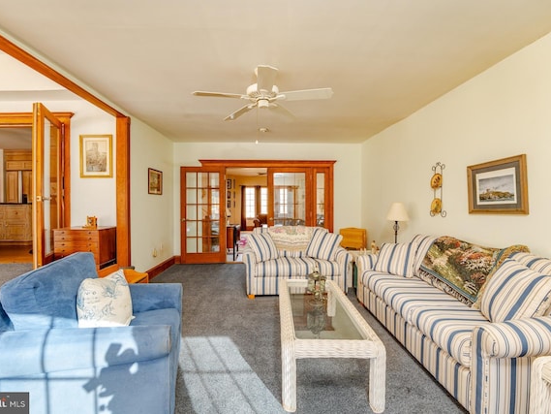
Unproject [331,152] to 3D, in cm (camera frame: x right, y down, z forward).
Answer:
(118, -114, 577)

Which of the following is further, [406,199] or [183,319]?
[406,199]

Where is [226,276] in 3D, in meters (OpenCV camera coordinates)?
(-0.82, 1.16, 4.55)

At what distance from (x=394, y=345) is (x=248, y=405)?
1410 millimetres

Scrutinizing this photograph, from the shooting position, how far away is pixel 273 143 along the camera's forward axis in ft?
18.5

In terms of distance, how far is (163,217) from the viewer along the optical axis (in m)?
5.09

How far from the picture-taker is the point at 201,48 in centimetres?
216

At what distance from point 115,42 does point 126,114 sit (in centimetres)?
187

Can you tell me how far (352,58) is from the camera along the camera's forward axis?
7.67 ft

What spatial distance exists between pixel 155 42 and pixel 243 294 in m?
2.97

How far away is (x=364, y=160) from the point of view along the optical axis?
5.62 m

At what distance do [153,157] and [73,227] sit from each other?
1633mm

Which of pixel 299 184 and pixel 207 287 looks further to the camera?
pixel 299 184

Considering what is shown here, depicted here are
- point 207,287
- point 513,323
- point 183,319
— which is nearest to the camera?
point 513,323

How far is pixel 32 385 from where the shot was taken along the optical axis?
1.20 meters

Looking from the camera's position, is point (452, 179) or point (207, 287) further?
point (207, 287)

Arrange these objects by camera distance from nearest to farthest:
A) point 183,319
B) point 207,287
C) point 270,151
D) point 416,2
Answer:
point 416,2 < point 183,319 < point 207,287 < point 270,151

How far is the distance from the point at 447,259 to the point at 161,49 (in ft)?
10.1

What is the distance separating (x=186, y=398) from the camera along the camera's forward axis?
174 cm

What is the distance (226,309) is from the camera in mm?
3153

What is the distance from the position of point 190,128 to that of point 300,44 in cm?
288

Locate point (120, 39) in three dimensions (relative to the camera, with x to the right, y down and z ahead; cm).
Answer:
(-115, -125, 202)

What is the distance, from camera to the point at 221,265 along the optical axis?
540cm
